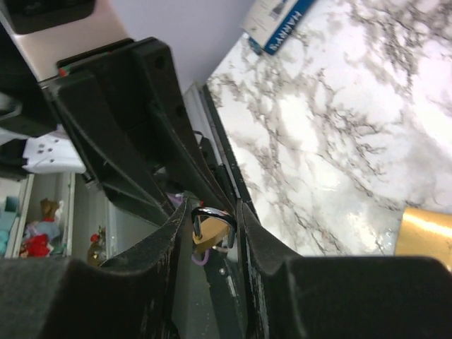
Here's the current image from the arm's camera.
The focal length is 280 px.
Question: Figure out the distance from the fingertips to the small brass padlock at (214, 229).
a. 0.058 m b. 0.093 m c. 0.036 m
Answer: c

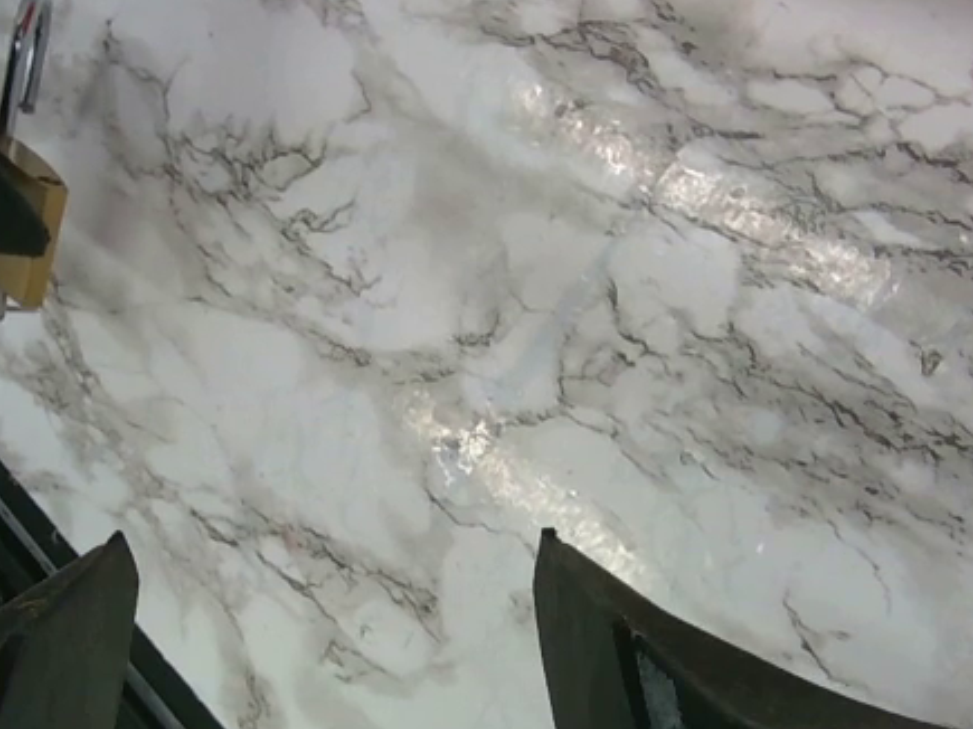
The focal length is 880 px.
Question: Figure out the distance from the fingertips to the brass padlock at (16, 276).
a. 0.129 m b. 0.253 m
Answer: b

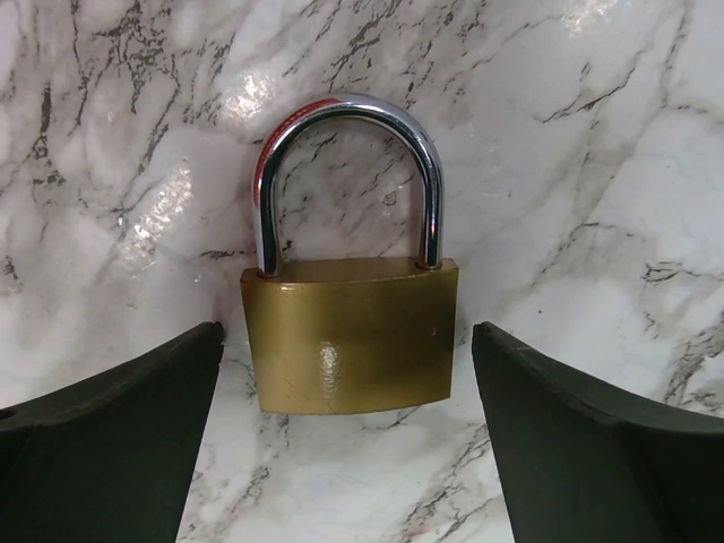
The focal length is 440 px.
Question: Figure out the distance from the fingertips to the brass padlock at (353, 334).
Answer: 0.013 m

